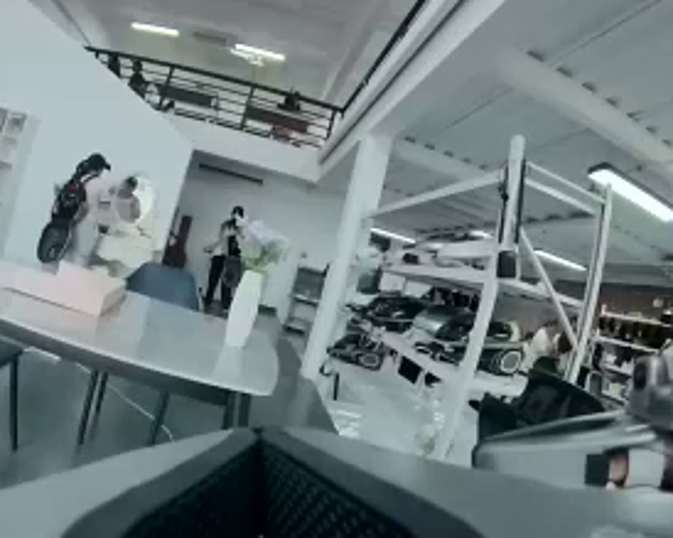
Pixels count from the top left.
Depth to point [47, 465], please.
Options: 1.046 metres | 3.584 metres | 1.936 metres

1.046 metres

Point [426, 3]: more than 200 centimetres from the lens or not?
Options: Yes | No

Yes

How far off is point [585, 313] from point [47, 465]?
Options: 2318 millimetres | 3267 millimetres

2318 millimetres

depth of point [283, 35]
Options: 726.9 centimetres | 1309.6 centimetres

726.9 centimetres

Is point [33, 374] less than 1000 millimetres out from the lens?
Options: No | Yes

No

